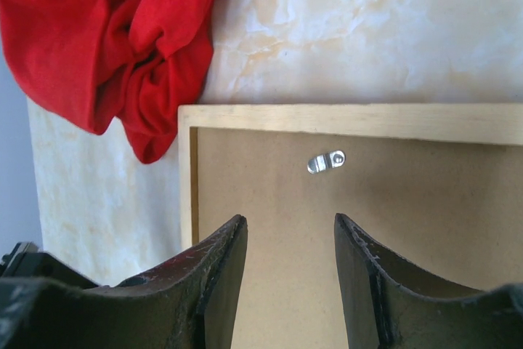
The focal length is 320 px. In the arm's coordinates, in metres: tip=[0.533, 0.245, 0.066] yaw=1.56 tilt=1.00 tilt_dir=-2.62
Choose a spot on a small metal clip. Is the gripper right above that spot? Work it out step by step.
Small metal clip: pixel (329, 160)
Spot straight below the gripper: (328, 210)
Error right in the image ≈ 0.001 m
Error up in the image ≈ 0.028 m
Image right, in the arm's axes = (cos(yaw), sin(yaw)) = (cos(1.56), sin(1.56)) = (0.011, 1.000)
Image up, in the arm's axes = (-sin(yaw), cos(yaw)) = (-1.000, 0.011)
Move = error right × image right + error up × image up = 0.001 × (0.011, 1.000) + 0.028 × (-1.000, 0.011) = (-0.028, 0.001) m
New position = tip + move = (0.533, 0.245) + (-0.028, 0.001) = (0.505, 0.246) m
Distance to move = √((-0.028)² + 0.001²) = 0.028 m
Lined up (within 0.02 m)? 0.028 ≥ 0.02, so no
